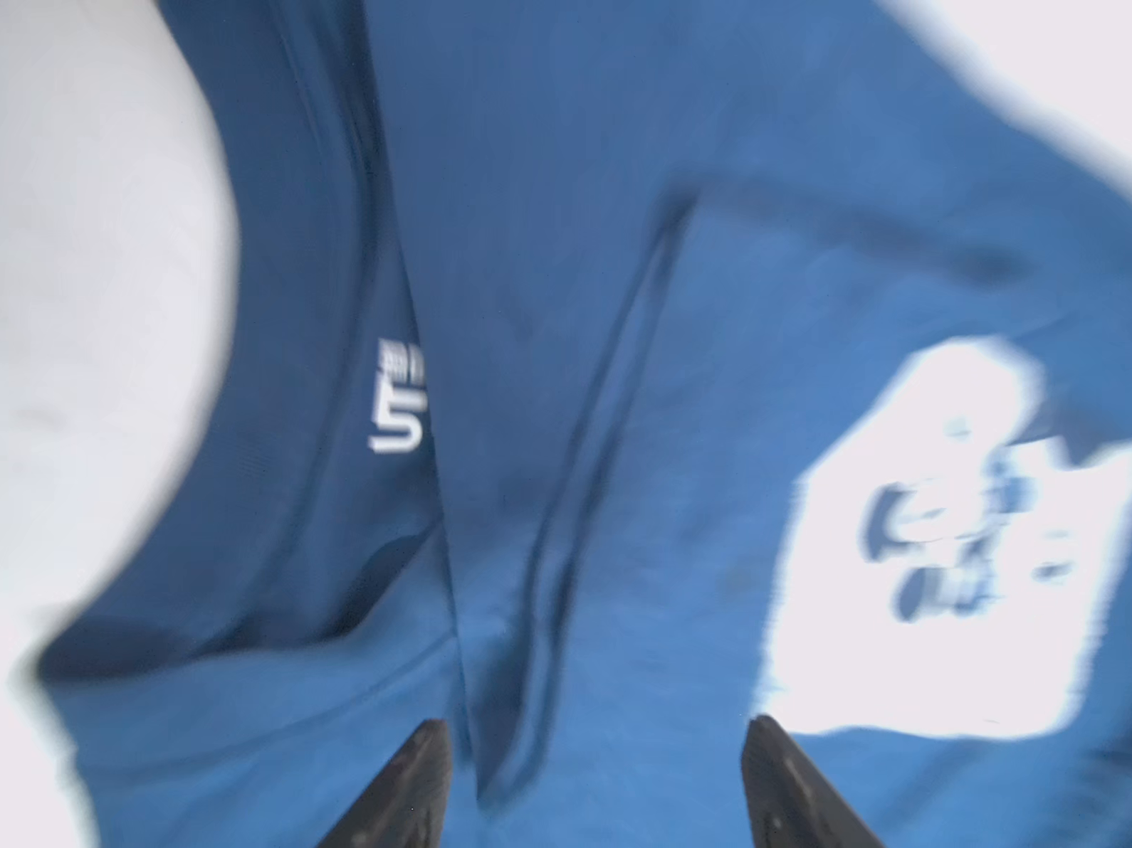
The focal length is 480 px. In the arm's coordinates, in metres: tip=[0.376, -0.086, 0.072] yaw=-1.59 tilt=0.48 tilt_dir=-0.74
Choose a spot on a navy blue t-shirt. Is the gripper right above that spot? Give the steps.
Navy blue t-shirt: at (715, 410)
Where the gripper would land: (500, 604)
Offset right in the image ~ 0.065 m
Offset up in the image ~ 0.054 m
Image right, in the arm's axes = (cos(yaw), sin(yaw)) = (cos(-1.59), sin(-1.59)) = (-0.019, -1.000)
Image up, in the arm's axes = (-sin(yaw), cos(yaw)) = (1.000, -0.019)
Move = offset right * image right + offset up * image up = 0.065 * (-0.019, -1.000) + 0.054 * (1.000, -0.019) = (0.053, -0.066) m
Goal = tip + move = (0.376, -0.086) + (0.053, -0.066) = (0.429, -0.152) m
Length of the move = sqrt(0.053**2 + (-0.066)**2) = 0.085 m
Lined up (within 0.02 m)? 0.085 >= 0.02, so no
